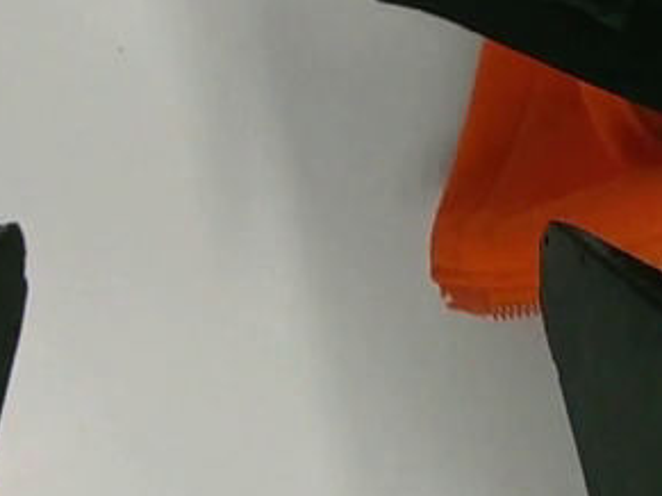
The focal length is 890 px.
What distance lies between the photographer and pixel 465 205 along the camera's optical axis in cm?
27.5

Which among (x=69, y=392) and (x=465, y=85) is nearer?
(x=465, y=85)

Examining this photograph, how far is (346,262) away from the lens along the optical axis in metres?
0.308

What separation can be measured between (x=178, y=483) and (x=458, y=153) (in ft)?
0.596

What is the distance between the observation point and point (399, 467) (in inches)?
12.64

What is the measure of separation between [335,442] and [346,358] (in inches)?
1.31

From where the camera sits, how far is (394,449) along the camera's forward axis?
1.049 ft

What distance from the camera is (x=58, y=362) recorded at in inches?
14.79

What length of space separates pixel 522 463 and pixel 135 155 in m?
0.174

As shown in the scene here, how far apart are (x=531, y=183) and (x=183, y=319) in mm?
148

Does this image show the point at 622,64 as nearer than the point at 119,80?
Yes

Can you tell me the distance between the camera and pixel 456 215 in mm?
276

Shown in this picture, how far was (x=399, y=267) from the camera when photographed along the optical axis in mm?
300

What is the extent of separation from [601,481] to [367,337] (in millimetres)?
186

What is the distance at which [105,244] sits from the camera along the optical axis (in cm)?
34.9

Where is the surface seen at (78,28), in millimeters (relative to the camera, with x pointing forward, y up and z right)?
(328, 83, -96)

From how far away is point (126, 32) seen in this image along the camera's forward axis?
0.320 meters

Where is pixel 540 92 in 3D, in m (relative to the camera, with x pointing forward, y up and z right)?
(0.262, 0.046, 0.062)

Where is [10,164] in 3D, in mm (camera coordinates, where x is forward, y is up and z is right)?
(359, 34, -133)

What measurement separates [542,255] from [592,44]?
0.071 metres
